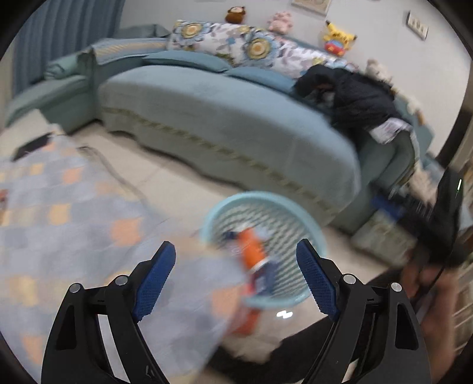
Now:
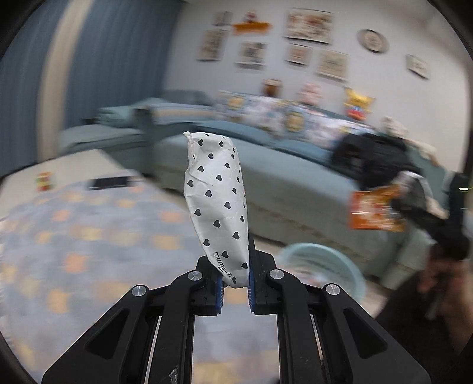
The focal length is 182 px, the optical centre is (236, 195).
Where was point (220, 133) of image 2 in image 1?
[170, 63]
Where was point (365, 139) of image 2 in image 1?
[341, 73]
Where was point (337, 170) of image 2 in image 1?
[305, 104]
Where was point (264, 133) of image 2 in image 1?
[221, 61]
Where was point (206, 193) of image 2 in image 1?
moved
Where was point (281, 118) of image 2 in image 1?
[243, 45]
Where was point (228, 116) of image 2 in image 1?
[181, 45]
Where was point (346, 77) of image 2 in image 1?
[326, 10]
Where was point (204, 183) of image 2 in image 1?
moved
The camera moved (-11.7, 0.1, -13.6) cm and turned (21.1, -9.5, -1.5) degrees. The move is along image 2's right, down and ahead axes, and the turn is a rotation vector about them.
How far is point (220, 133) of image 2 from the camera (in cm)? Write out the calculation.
Match in image 1: (170, 63)
Lens distortion: too large to triangulate
Depth by eye ≈ 134.3 cm
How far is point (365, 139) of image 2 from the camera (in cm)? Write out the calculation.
Match in image 1: (341, 73)
Lens distortion: too large to triangulate
Depth by eye ≈ 85.7 cm
